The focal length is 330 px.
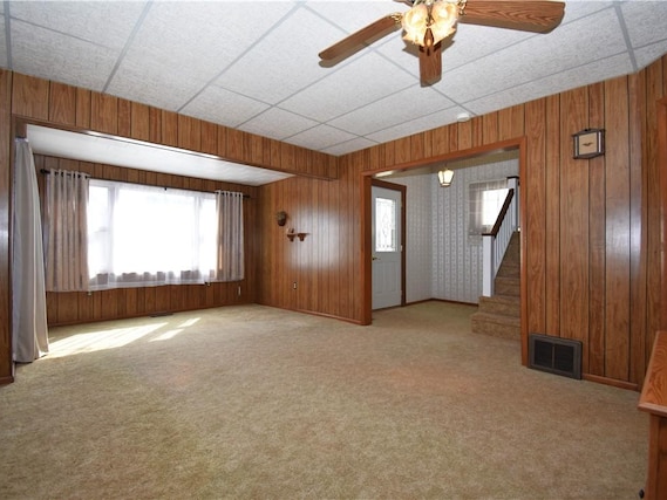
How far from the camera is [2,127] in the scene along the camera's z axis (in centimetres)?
259

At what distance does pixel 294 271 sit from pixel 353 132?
2780 mm

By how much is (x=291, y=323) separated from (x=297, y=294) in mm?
1046

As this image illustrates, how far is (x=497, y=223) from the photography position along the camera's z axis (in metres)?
4.89

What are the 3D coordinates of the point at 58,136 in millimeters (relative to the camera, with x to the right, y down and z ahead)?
(-3116, -1286, 3746)

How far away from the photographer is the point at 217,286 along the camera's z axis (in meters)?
6.32

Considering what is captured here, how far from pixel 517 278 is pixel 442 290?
2343 millimetres

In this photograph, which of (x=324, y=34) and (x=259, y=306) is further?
(x=259, y=306)

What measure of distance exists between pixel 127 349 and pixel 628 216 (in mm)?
4852

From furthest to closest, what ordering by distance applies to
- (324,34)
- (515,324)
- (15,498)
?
1. (515,324)
2. (324,34)
3. (15,498)

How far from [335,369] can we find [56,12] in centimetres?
311

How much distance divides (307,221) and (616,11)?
4382 millimetres

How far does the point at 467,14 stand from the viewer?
1.61m

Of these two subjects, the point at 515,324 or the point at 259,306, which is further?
the point at 259,306

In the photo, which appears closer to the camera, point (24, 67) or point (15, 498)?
point (15, 498)

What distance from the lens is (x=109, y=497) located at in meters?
1.45

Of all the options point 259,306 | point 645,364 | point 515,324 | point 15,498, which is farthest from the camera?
point 259,306

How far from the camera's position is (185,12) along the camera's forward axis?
188 centimetres

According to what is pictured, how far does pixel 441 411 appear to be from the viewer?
2187 mm

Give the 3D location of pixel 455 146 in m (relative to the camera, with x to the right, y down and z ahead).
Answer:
(1.32, -1.12, 3.57)

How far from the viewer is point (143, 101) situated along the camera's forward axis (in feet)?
10.00

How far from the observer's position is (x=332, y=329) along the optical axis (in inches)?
174

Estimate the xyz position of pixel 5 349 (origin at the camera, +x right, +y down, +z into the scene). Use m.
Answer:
(-2.61, 0.79, 2.64)
